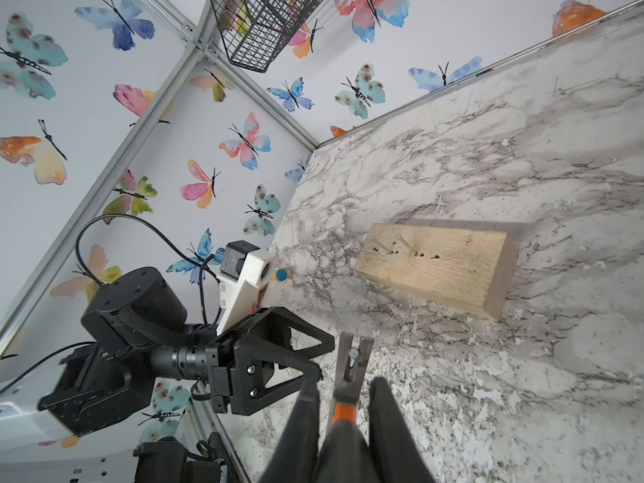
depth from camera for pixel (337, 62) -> Pixel (337, 62) sits about 612 mm away.
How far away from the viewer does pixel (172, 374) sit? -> Its depth is about 282 mm.
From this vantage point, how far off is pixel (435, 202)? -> It's roughly 405 mm from the lens.
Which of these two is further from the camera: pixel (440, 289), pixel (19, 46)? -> The farther one is pixel (19, 46).
